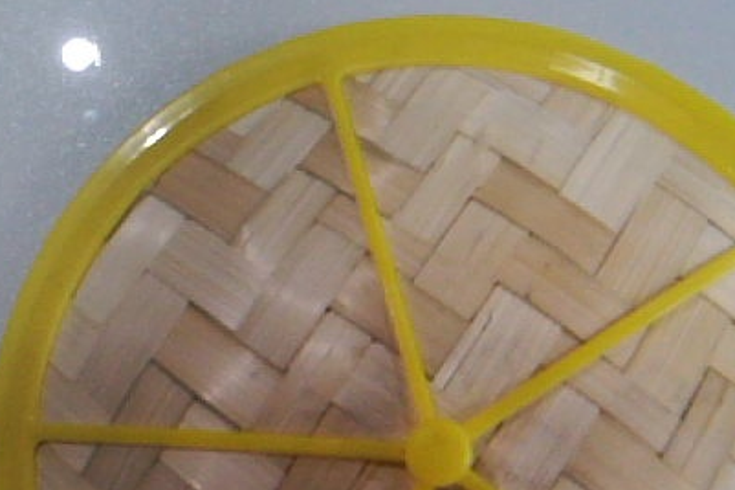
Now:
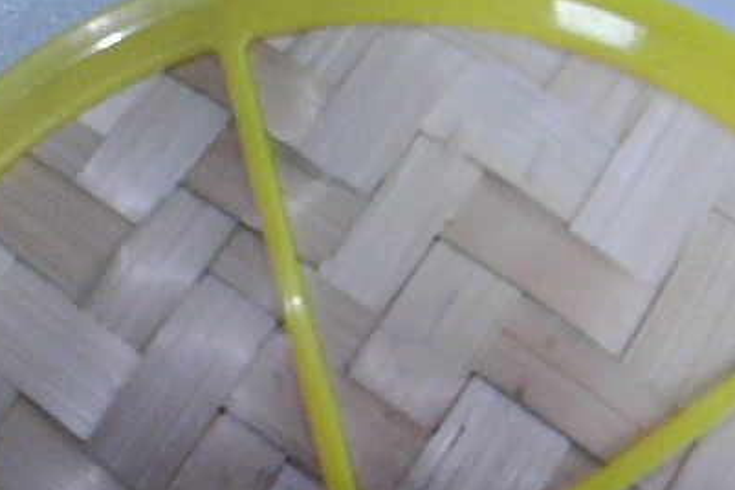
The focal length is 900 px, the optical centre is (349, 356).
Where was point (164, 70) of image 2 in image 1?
[285, 96]
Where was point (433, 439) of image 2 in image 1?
[471, 326]
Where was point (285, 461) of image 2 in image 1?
[371, 340]
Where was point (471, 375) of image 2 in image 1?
[495, 284]
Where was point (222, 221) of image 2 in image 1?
[326, 189]
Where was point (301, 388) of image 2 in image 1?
[381, 293]
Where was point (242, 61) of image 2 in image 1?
[338, 89]
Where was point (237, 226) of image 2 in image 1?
[336, 192]
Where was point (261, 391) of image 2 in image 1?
[354, 296]
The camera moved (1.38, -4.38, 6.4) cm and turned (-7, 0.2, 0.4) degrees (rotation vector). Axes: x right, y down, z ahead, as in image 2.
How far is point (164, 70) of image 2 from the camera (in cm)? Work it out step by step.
Match in image 1: (285, 96)
Lens distortion: small
Without the rotation = (285, 96) rotated by (7, -0.2, -0.4) degrees = (277, -28)
Shift in x = 277 − 164 = 113 px
Pixels from centre = 277 − 349 = -72 px
Depth = (focal length × move right − pixels from centre × move ahead) / shift = (900 × 1.38 − (-72) × 6.4) / 113 = (1242 − (-460.8)) / 113 = 1702.8 / 113 = 15.1 cm
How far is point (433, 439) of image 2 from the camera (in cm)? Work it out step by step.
Match in image 1: (471, 326)
Lens distortion: small
Without the rotation = (471, 326) rotated by (7, -0.2, -0.4) degrees = (469, 214)
Shift in y = 214 − 439 = -225 px
Pixels from centre = 214 − 356 = -142 px
Depth = (focal length × move down − pixels from centre × move ahead) / shift = (900 × (-4.38) − (-142) × 6.4) / (-225) = (-3942 − (-908.8)) / (-225) = -3033.2 / (-225) = 13.5 cm
